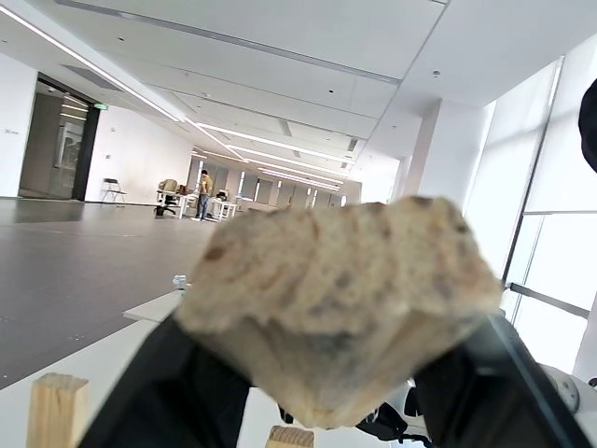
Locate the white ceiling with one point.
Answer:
[280, 55]

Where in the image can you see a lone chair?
(112, 190)

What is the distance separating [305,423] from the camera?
8.5 cm

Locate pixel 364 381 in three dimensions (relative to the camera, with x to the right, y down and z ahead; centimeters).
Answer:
(1.1, 3.3, 6.5)

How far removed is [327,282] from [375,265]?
0.010m

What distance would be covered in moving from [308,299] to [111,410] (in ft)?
0.123

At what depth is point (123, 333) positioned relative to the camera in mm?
683

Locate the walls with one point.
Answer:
[141,149]

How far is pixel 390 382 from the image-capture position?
2.63 inches

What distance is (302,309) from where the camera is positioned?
0.172 feet

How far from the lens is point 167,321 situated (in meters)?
0.062

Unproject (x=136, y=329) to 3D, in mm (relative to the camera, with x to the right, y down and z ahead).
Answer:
(-449, 230, 710)

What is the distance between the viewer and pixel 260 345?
0.187ft

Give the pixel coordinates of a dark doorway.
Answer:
(65,140)

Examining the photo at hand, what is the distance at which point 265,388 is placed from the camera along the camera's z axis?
0.073 meters

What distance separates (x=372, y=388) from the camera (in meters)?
0.068
